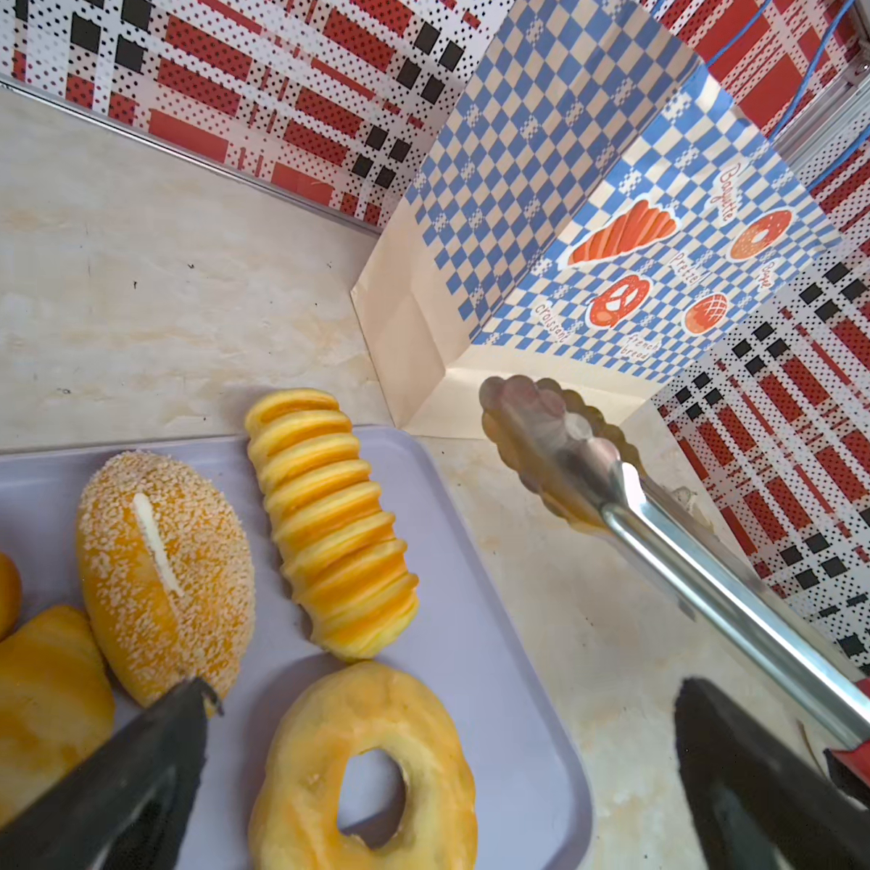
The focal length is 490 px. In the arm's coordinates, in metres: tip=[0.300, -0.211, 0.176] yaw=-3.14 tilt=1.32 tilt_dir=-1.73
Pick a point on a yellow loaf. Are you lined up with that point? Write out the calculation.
Yellow loaf: at (337, 541)
Spot straight below the gripper: (208, 849)
Gap right in the image ≈ 0.018 m
Gap up in the image ≈ 0.113 m
Image right, in the arm's axes = (cos(yaw), sin(yaw)) = (cos(-3.14), sin(-3.14)) = (-1.000, -0.002)
Image up, in the arm's axes = (-sin(yaw), cos(yaw)) = (0.002, -1.000)
Move = gap right × image right + gap up × image up = 0.018 × (-1.000, -0.002) + 0.113 × (0.002, -1.000) = (-0.018, -0.113) m
New position = tip + move = (0.300, -0.211) + (-0.018, -0.113) = (0.282, -0.324) m
Distance to move = √((-0.018)² + (-0.113)²) = 0.114 m
Lined up (within 0.02 m)? 0.114 ≥ 0.02, so no
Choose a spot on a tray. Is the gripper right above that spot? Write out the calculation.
Tray: at (18, 494)
Spot straight below the gripper: (208, 849)
Gap right in the image ≈ -0.120 m
Gap up in the image ≈ 0.109 m
Image right, in the arm's axes = (cos(yaw), sin(yaw)) = (cos(-3.14), sin(-3.14)) = (-1.000, -0.002)
Image up, in the arm's axes = (-sin(yaw), cos(yaw)) = (0.002, -1.000)
Move = gap right × image right + gap up × image up = -0.120 × (-1.000, -0.002) + 0.109 × (0.002, -1.000) = (0.120, -0.109) m
New position = tip + move = (0.300, -0.211) + (0.120, -0.109) = (0.420, -0.320) m
Distance to move = √(0.120² + (-0.109)²) = 0.162 m
Lined up (within 0.02 m)? 0.162 ≥ 0.02, so no
